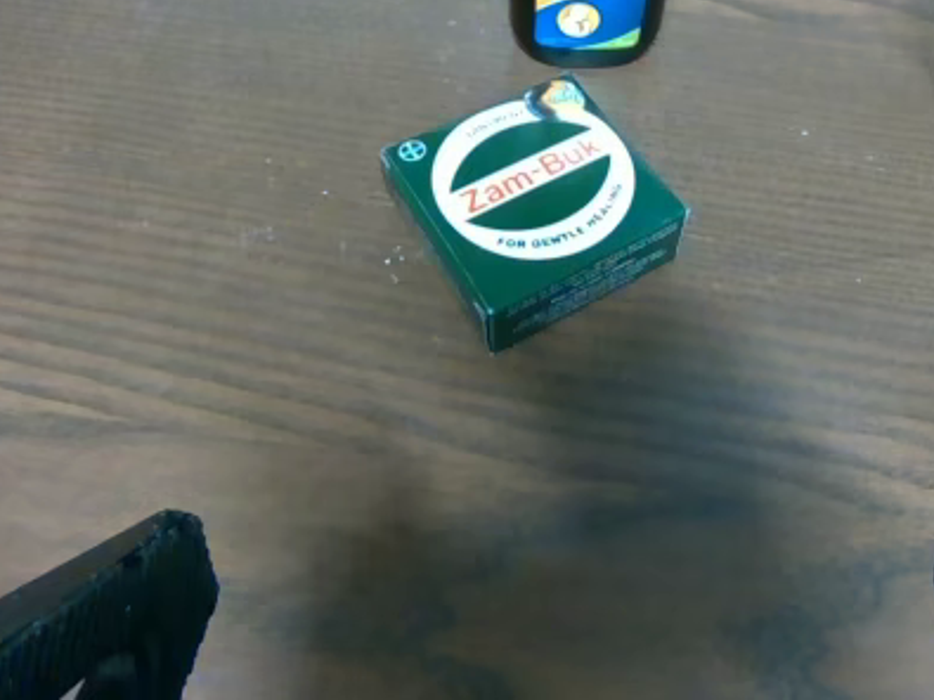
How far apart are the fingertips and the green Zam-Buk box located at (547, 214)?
12.5cm

